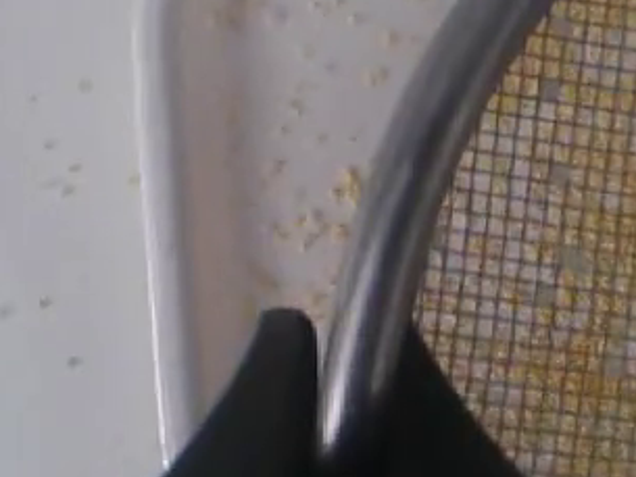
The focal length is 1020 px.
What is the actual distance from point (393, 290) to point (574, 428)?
0.13m

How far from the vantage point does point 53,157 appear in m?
0.21

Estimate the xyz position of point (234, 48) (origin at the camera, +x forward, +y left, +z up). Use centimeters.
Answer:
(21.8, 1.8, 4.1)

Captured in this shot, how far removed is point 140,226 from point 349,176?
0.152 feet

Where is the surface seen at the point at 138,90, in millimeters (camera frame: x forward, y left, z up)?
(213, 38, 31)

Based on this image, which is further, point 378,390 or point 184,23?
point 184,23

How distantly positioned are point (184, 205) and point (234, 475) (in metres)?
0.14

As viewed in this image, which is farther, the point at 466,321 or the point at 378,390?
the point at 466,321

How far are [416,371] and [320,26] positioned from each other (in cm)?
13.6

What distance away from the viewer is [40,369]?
213 millimetres

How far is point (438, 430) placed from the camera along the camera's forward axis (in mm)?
91

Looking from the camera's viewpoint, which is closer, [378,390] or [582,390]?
[378,390]

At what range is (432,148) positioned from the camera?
0.10 metres

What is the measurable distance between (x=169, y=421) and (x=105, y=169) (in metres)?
0.05

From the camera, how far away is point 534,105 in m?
0.21

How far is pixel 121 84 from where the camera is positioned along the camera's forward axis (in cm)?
21.3

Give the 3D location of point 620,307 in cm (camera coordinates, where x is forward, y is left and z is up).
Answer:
(21.6, -6.3, -1.4)

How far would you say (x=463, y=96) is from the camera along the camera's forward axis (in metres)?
0.09

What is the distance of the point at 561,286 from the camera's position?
21.5 centimetres

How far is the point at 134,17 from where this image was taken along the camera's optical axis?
21.3 cm

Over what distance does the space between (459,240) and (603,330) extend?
0.04m
